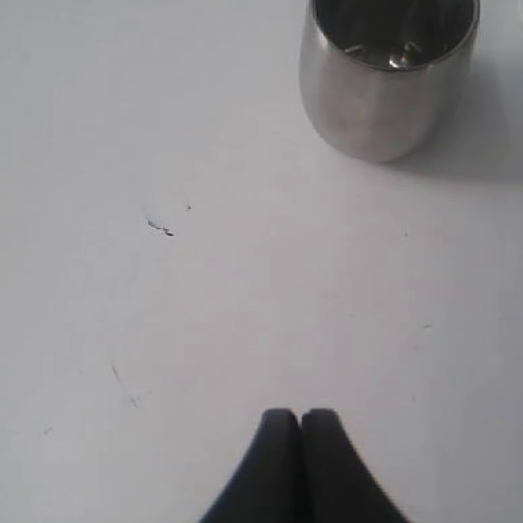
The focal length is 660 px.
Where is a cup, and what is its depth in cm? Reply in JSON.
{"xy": [386, 54], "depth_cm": 31.8}
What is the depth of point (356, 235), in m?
0.306
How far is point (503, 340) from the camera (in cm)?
28.7
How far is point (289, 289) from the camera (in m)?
0.295
